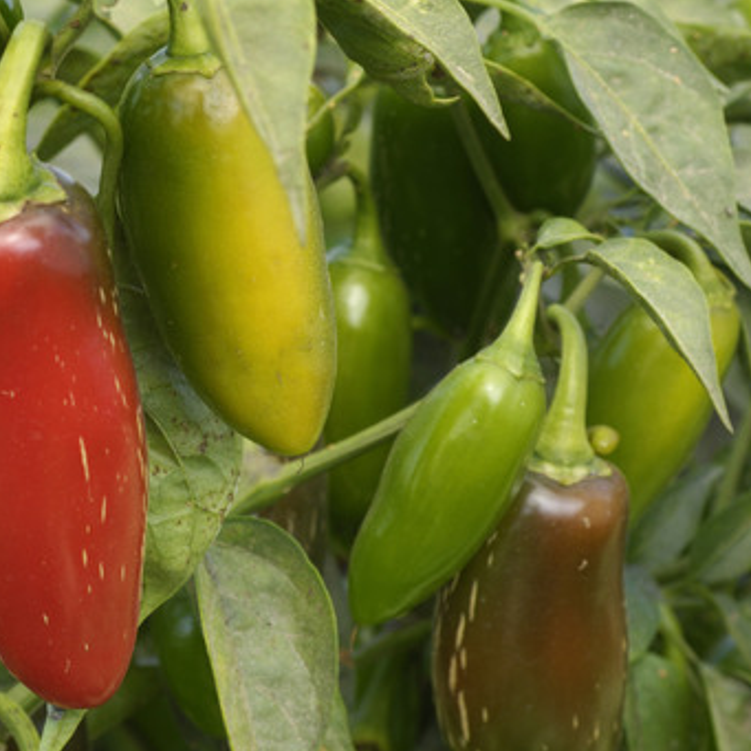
Input: Hey, which is nearer the camera, pixel 567,560 or the ripening pepper at 29,410? Answer in a sentence.
Output: Looking at pixel 567,560 and the ripening pepper at 29,410, what sits nearer the lens is the ripening pepper at 29,410.
Input: Is the pepper stem at 5,139 nearer the camera than pixel 507,412, or is it the reverse? Answer in a sentence.
Output: Between the pepper stem at 5,139 and pixel 507,412, the one that comes first in depth is the pepper stem at 5,139.
Input: How far into the scene is pixel 80,309, counting from the camera? Answer in a sentence.
Output: The range from the camera to pixel 80,309 is 0.355 m.
Input: Not the pixel distance, the real one: how far is the pepper stem at 5,139 from the ripening pepper at 29,410? Answer in a sentence.
Output: The distance from the pepper stem at 5,139 to the ripening pepper at 29,410 is 0.039 m.
Input: what is distance of pixel 254,390 to the camera
Answer in a sentence.
Output: The depth of pixel 254,390 is 0.370 m.
Input: How far is pixel 254,390 from pixel 507,412? Answer in a sentence.
Output: The vector from pixel 254,390 to pixel 507,412 has a length of 0.065 m.
Input: Measure how far pixel 80,309 and pixel 567,560 are from each other. Answer in a sentence.
Output: Measured in 3D, the distance from pixel 80,309 to pixel 567,560 is 0.124 m.
